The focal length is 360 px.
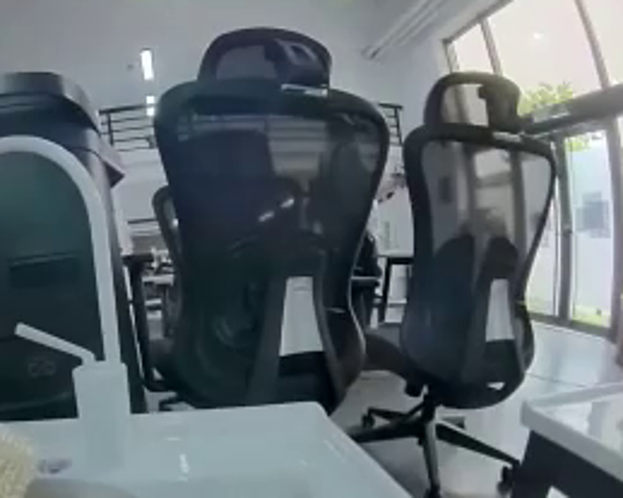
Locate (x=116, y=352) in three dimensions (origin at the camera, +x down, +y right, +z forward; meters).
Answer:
(0.091, -0.179, 0.303)

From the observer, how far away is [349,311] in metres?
0.925

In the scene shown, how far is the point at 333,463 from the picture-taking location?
33.1 centimetres

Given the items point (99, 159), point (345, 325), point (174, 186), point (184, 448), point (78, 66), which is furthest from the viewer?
point (78, 66)

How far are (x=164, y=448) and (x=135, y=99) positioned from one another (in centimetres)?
582.7

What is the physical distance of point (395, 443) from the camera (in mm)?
1334

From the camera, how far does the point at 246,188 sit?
74.1cm

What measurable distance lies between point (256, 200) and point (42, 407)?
560mm

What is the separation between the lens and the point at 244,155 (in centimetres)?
72.8

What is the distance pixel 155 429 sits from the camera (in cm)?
35.6

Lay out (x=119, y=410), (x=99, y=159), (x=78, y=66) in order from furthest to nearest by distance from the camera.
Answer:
1. (x=78, y=66)
2. (x=99, y=159)
3. (x=119, y=410)

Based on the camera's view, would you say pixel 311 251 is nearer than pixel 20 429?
No

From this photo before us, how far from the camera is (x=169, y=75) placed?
532.0 centimetres

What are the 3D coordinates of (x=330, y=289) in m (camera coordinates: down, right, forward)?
(0.089, 0.044, 0.868)

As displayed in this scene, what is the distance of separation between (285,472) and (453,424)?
134.8 cm

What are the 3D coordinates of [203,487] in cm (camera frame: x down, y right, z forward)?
(22.6, -8.9, 29.4)

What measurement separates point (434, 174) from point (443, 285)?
0.277 m

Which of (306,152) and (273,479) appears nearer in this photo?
(273,479)

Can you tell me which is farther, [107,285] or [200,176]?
[200,176]

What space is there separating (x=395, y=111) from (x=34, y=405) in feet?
23.118

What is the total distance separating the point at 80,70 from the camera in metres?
4.666

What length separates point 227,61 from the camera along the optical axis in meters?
0.745

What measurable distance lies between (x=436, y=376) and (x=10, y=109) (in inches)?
43.89
